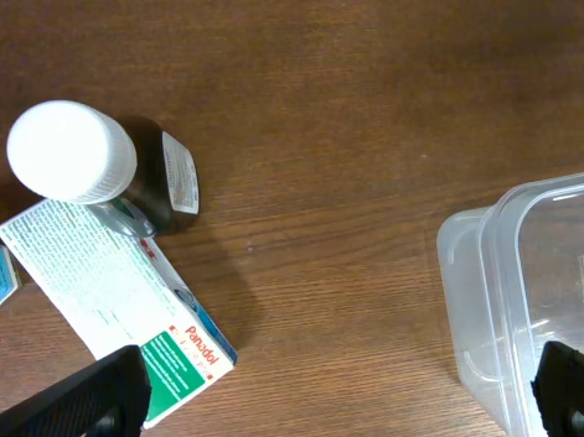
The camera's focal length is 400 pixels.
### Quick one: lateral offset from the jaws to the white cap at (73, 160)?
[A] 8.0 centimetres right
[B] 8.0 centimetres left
[B] 8.0 centimetres left

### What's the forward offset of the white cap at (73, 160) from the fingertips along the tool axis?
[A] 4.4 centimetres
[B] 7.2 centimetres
[A] 4.4 centimetres

